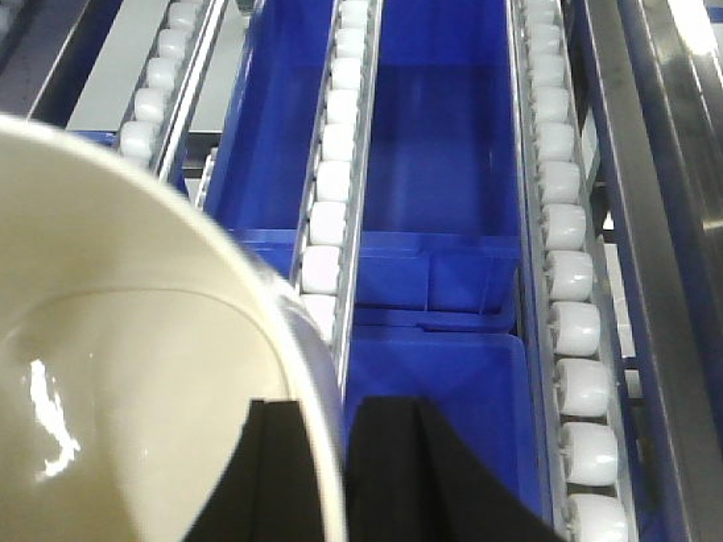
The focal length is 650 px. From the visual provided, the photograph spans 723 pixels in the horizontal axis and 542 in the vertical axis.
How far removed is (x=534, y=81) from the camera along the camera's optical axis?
480 mm

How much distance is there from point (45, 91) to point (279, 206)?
39.5cm

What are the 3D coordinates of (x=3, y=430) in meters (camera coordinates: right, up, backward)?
(-0.093, -0.041, -0.168)

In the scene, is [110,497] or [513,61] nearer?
[110,497]

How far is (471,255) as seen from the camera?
68.6 centimetres

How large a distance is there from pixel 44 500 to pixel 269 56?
2.680 feet

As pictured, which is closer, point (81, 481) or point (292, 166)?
point (81, 481)

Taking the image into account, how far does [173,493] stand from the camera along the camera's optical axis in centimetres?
16.6

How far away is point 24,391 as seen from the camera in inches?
6.67

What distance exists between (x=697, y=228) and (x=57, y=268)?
33.4 cm

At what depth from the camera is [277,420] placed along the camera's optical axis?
102mm

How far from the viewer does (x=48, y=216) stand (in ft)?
0.468

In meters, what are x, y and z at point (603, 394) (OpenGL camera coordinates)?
(0.125, -0.064, -0.343)

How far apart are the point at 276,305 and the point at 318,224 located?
0.311 m

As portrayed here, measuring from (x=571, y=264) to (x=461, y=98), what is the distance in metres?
0.602

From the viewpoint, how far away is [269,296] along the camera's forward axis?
4.50 inches

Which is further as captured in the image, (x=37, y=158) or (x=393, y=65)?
(x=393, y=65)

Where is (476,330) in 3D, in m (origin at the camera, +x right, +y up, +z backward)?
(0.138, -0.071, -0.784)

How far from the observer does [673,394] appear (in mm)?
372

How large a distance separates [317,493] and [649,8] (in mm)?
494

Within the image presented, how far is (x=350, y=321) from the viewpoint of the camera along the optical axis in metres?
0.405

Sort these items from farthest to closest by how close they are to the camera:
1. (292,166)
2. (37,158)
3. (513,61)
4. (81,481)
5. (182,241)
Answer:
(292,166) → (513,61) → (81,481) → (182,241) → (37,158)

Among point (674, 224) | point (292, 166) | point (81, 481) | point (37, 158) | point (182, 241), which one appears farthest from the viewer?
point (292, 166)
